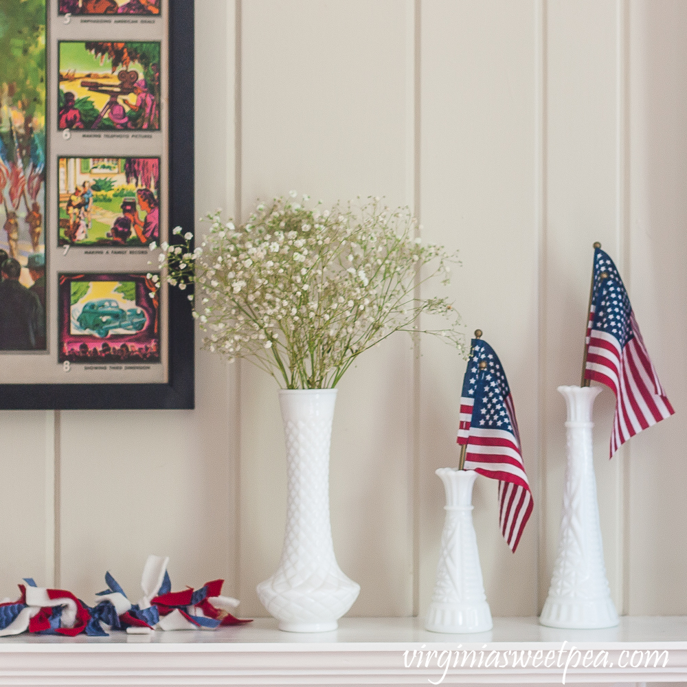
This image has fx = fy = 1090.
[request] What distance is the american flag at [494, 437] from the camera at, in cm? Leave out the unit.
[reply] 99.6
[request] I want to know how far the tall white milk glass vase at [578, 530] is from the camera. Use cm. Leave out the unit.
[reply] 98.9
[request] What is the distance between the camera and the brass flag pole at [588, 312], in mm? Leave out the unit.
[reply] 1043
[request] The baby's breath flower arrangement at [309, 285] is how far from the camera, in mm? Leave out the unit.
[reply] 984
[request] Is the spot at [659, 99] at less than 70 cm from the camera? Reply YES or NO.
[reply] NO
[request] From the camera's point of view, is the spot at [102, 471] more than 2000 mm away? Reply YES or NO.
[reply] NO
